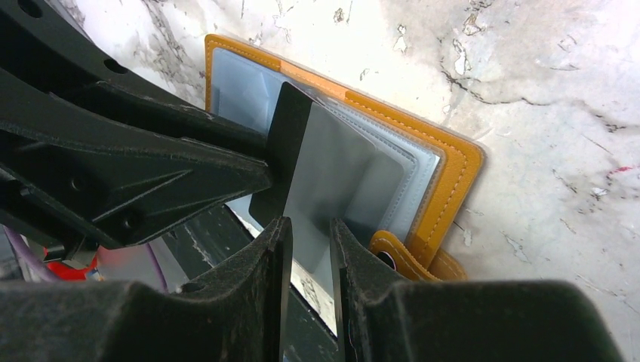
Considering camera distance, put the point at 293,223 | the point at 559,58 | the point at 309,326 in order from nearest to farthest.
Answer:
1. the point at 559,58
2. the point at 293,223
3. the point at 309,326

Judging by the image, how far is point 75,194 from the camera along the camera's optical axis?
0.14 meters

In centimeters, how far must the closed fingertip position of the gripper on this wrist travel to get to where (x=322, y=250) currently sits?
2.4

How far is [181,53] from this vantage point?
225mm

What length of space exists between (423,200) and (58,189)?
14.2cm

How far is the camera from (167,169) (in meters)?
0.14

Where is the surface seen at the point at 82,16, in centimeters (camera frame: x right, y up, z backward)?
(-26.6, 18.5, -36.0)

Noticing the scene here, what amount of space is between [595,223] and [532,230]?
0.051 feet

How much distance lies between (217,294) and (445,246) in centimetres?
8.9

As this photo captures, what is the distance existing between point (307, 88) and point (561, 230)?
0.11 m

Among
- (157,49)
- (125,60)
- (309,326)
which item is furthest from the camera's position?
(125,60)

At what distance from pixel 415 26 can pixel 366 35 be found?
20 mm

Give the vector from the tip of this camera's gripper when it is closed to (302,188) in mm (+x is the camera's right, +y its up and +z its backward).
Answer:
(-4, 16, -11)

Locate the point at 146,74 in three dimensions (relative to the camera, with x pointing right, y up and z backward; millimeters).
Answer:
(-150, 93, -277)

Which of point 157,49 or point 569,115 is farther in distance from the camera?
point 157,49

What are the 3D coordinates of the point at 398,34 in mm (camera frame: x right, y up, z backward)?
(27, 52, -115)

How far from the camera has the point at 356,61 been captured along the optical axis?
0.425ft

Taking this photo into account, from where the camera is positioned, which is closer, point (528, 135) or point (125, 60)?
point (528, 135)

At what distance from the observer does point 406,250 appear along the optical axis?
12.0 cm

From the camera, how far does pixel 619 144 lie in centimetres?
8.2

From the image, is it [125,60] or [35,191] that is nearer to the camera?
[35,191]

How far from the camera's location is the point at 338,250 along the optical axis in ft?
0.34

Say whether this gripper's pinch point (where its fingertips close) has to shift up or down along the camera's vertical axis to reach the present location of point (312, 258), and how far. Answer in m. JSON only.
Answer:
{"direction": "down", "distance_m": 0.021}

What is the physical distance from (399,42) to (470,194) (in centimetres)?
5.8

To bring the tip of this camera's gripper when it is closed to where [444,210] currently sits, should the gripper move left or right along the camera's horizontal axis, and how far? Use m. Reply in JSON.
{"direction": "right", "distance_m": 0.048}

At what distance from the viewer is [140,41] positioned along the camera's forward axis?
267 mm

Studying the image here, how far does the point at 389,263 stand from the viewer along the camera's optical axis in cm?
12.6
